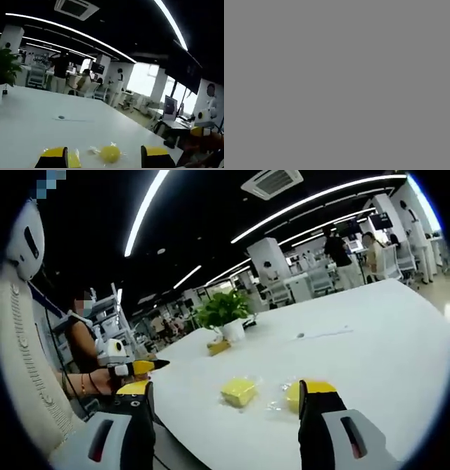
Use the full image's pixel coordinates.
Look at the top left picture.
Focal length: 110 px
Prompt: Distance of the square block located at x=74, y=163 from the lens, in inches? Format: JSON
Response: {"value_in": 9.2}

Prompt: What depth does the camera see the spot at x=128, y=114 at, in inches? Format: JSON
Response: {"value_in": 167.1}

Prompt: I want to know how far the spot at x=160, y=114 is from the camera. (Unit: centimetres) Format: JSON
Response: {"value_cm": 210.3}

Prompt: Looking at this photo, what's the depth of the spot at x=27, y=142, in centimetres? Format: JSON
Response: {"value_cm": 25.7}

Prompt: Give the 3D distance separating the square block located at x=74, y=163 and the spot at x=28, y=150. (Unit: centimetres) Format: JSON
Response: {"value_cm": 17.5}

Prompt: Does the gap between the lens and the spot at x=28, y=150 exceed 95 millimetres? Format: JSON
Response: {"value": true}

